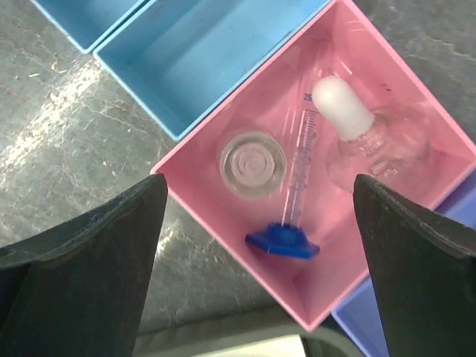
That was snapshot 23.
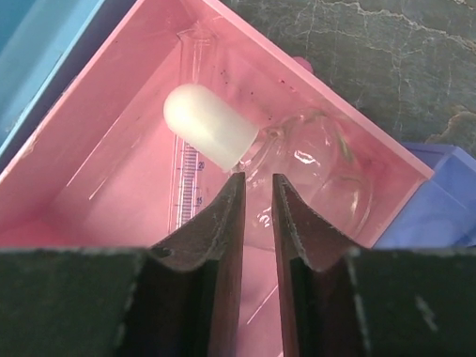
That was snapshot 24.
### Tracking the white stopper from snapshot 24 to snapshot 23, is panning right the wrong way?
no

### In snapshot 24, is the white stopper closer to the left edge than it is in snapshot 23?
yes

